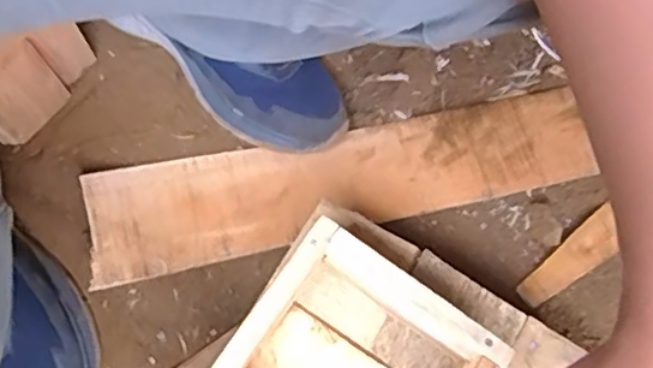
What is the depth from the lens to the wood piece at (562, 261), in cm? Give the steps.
Opposite edges: (525, 303), (615, 221)
Physical size parallel to the image plane ~ 11.4 cm
Apparent size = sqrt((615 - 525)**2 + (303 - 221)**2) = 122 px
Focal length ~ 690 px
Distance = focal length * physical size / apparent size = 690 * 11.4 / 122 = 64.5 cm
